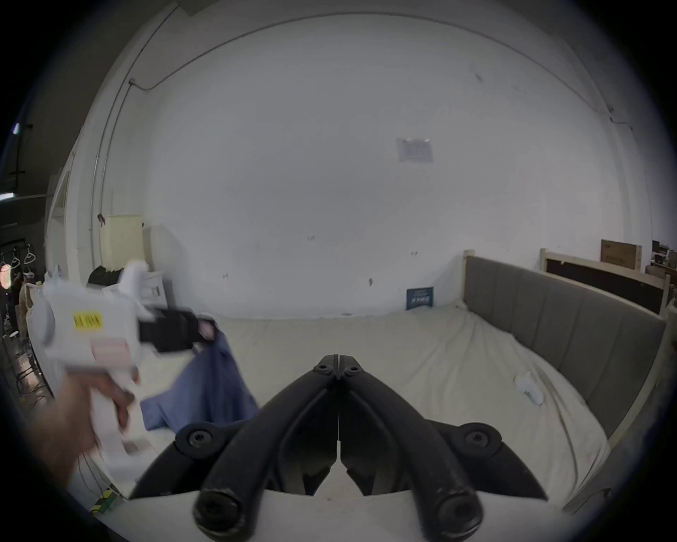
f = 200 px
- the surface at (203, 249) or the surface at (373, 142) in front: the surface at (373, 142)
- the surface at (241, 212) z-depth: 116.9 centimeters
- camera-to-surface at (488, 389) distance: 40.9 centimeters
- sensor-to-surface at (269, 306) distance: 125.6 centimeters
- the surface at (366, 215) z-depth: 112.6 centimeters
- the surface at (455, 127) observed depth: 97.1 centimeters
